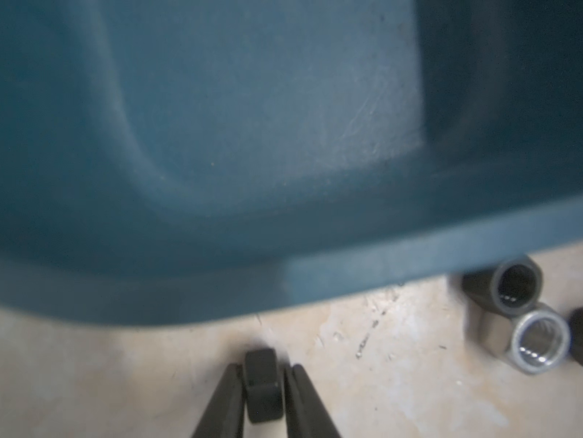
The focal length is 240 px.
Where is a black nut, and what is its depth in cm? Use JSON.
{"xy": [503, 288], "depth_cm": 9.5}
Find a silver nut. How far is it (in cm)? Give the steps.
Pixel: (527, 339)
Edge pixels: (521, 315), (531, 374)
Apparent size = sqrt((531 - 521)**2 + (374 - 315)**2) = 60 px
Physical size ~ 2.2 cm
Distance from the camera = focal length * physical size / apparent size = 240 * 2.2 / 60 = 8.8 cm
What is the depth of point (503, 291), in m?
0.096
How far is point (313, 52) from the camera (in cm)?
8.4
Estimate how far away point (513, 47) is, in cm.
8.1
